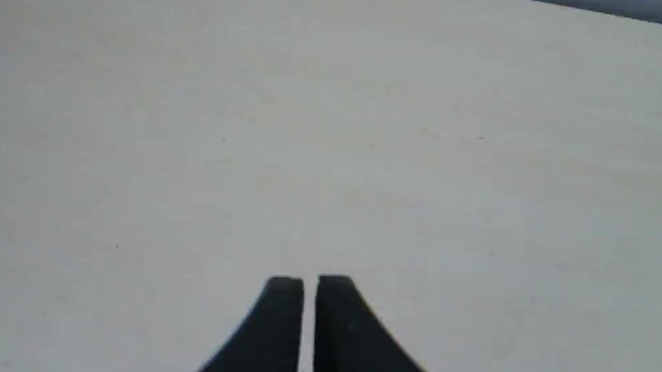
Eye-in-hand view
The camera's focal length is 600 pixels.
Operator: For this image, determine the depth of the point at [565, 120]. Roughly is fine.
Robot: Around 50 cm
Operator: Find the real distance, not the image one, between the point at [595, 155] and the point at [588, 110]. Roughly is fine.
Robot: Around 4 cm
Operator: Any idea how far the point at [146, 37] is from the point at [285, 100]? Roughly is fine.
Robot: Around 14 cm
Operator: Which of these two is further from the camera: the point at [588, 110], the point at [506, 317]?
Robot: The point at [588, 110]
